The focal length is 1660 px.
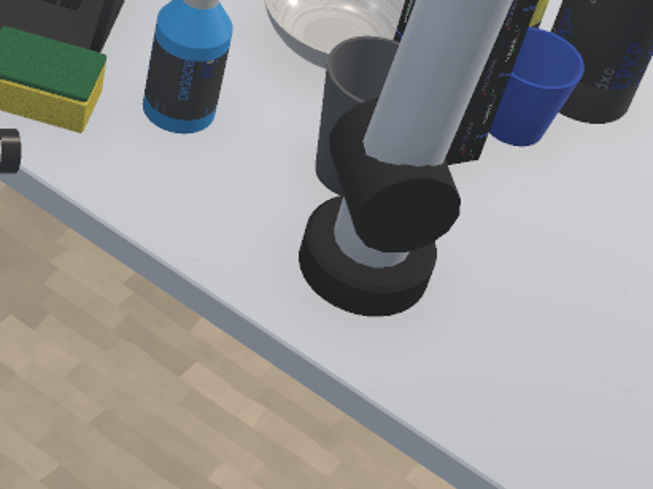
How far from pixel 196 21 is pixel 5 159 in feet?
0.78

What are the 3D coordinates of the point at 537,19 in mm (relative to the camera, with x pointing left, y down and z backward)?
(-184, -196, -1449)

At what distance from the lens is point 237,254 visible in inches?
49.11

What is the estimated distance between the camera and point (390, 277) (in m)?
1.22

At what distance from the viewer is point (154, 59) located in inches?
50.77

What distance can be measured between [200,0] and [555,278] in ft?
1.15

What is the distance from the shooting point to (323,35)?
4.725 feet

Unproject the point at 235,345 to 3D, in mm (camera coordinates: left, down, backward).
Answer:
(129, 144, -2361)

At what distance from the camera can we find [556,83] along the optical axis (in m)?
1.40

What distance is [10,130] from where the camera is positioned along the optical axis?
1088mm

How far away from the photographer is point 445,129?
1.13 meters

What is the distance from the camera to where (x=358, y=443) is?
7.501 ft

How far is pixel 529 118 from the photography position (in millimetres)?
1367

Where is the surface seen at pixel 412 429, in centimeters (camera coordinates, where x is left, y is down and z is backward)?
(-6.0, 13.0, -116.9)
